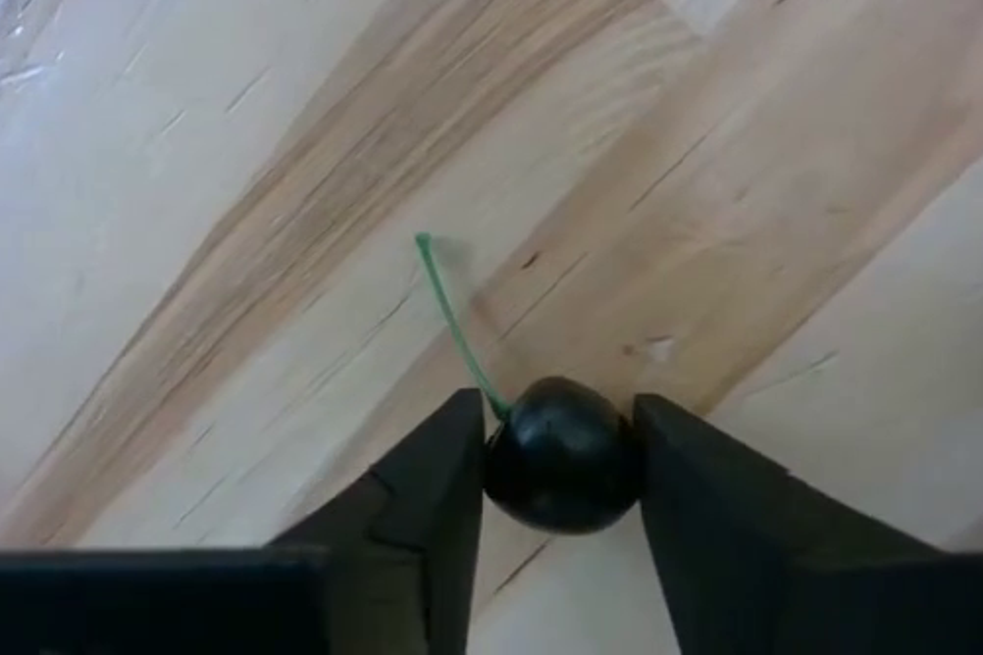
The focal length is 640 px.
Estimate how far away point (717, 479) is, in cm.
7.3
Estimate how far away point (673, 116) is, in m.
0.102
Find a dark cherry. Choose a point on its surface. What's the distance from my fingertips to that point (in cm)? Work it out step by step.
Where the fingertips would meet: at (558, 419), depth ≈ 11.0 cm
Dark cherry: at (566, 448), depth ≈ 9.3 cm
Forward = object depth - fingertip depth = 9.3 - 11.0 = -1.7 cm
Right of the fingertips ≈ 0.0 cm
Down from the fingertips ≈ 0.1 cm
Total distance = √(forward² + right² + down²) = √((-1.7)² + 0.0² + 0.1²) = 1.7 cm
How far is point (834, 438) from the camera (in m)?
0.107
